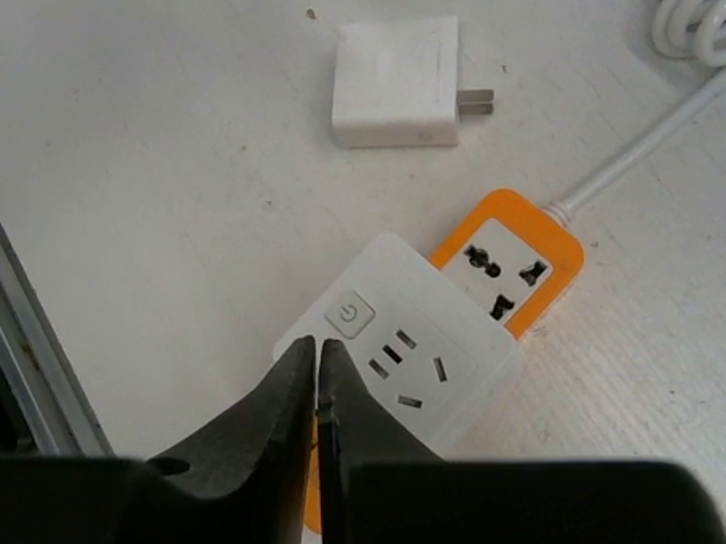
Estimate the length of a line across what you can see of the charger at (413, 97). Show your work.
Actual size ≈ 5.6 cm
Endpoints: (413, 19), (413, 145)
Size in the image = 145 - 19 = 126 px
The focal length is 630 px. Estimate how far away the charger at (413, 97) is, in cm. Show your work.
Depth = focal length × actual size / size in the image = 630 × 5.6 / 126 = 28.0 cm
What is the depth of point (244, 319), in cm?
30.8
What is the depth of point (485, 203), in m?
0.259
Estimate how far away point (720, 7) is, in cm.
25.9
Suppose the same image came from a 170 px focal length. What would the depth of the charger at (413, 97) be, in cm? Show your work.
Depth = focal length × actual size / size in the image = 170 × 5.6 / 126 = 7.6 cm
